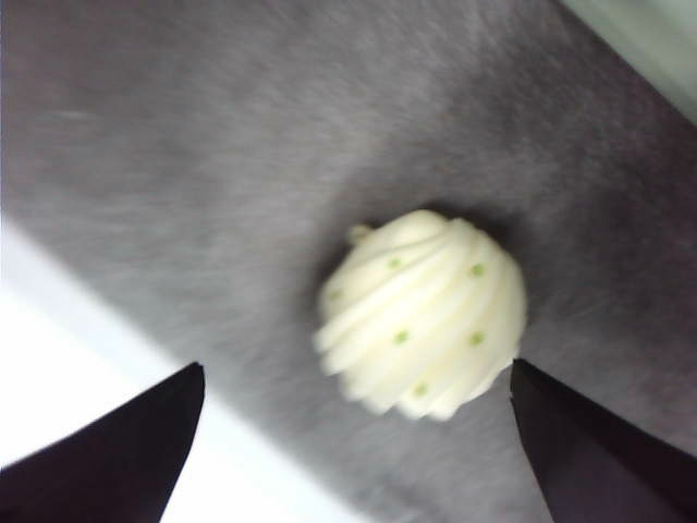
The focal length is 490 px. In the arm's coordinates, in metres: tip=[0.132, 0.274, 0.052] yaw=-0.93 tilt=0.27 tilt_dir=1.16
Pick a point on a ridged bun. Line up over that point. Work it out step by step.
Ridged bun: at (424, 314)
Spot straight below the gripper: (362, 374)
Error right in the picture ≈ 0.015 m
Error up in the picture ≈ 0.017 m
Picture right, in the arm's axes = (cos(yaw), sin(yaw)) = (cos(-0.93), sin(-0.93)) = (0.598, -0.802)
Picture up, in the arm's axes = (-sin(yaw), cos(yaw)) = (0.802, 0.598)
Move = error right · picture right + error up · picture up = 0.015 · (0.598, -0.802) + 0.017 · (0.802, 0.598) = (0.023, -0.002) m
Goal = tip + move = (0.132, 0.274) + (0.023, -0.002) = (0.155, 0.272) m
Length of the move = √(0.023² + (-0.002)²) = 0.023 m
Already lined up (within 0.02 m)? 0.023 ≥ 0.02, so no
